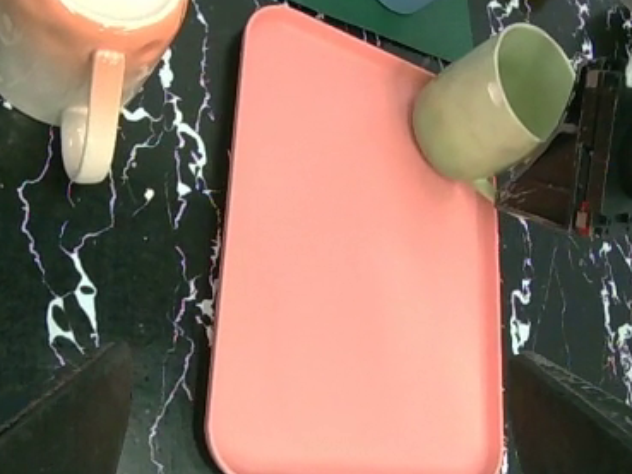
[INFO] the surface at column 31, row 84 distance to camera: 12.8 in
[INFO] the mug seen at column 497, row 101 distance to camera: 16.5 in
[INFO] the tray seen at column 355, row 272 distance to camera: 17.1 in
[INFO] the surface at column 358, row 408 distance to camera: 16.1 in
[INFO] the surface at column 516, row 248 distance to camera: 21.0 in
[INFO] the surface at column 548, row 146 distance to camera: 16.5 in
